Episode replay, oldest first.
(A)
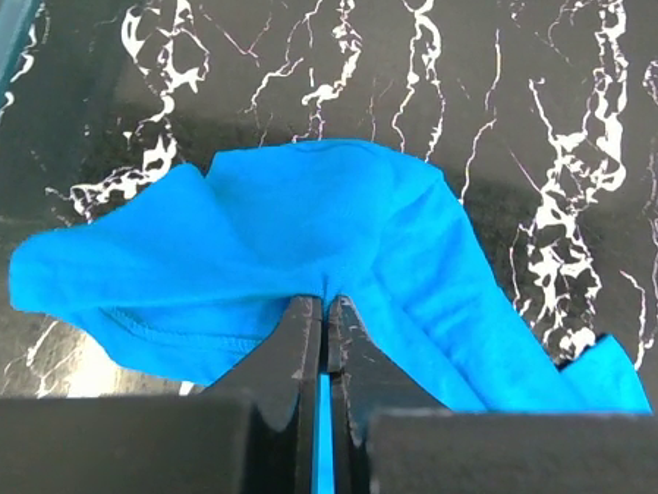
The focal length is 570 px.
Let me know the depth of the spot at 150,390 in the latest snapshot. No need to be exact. Roughly 32cm.
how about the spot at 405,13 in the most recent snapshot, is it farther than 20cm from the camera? Yes.
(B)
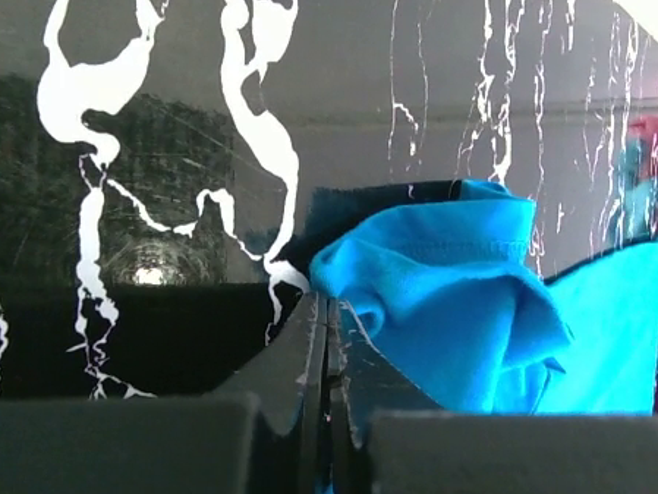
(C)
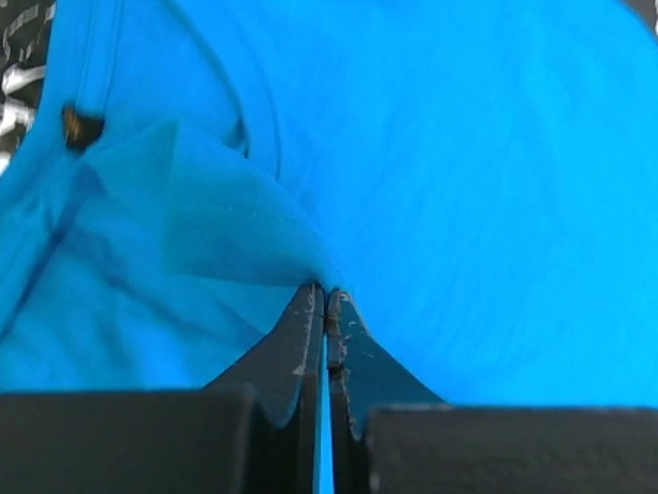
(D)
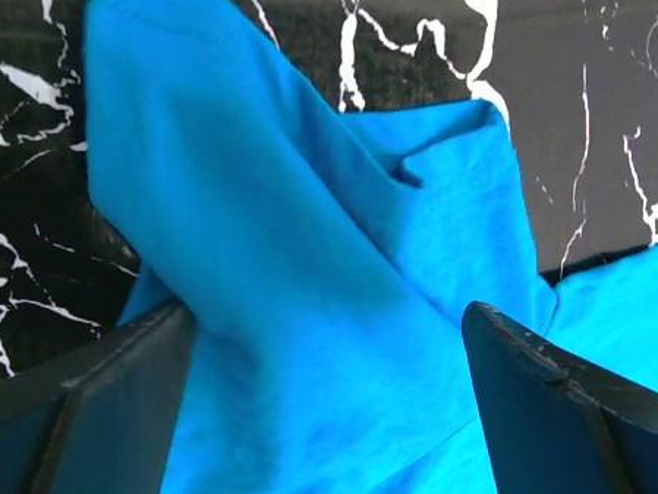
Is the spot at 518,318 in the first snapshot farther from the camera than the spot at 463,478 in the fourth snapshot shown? Yes.
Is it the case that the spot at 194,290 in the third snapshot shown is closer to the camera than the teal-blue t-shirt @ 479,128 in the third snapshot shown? Yes.
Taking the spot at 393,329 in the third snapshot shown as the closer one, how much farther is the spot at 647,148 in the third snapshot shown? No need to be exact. Roughly 7cm.
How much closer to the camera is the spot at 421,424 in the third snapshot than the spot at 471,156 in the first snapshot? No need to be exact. 32cm.
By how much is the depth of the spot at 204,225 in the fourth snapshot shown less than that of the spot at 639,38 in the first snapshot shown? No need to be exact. 25cm.
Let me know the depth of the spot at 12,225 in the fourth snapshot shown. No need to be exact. Roughly 13cm.
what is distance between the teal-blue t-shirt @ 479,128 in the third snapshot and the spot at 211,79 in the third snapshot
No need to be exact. Roughly 14cm.
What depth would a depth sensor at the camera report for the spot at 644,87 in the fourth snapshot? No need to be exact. Roughly 22cm.
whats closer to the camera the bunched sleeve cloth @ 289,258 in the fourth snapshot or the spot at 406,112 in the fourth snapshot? The bunched sleeve cloth @ 289,258 in the fourth snapshot.
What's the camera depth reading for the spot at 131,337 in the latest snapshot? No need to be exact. Roughly 11cm.
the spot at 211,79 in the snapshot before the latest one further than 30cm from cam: No.
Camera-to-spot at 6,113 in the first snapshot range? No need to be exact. Roughly 31cm.
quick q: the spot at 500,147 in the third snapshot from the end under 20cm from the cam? No.
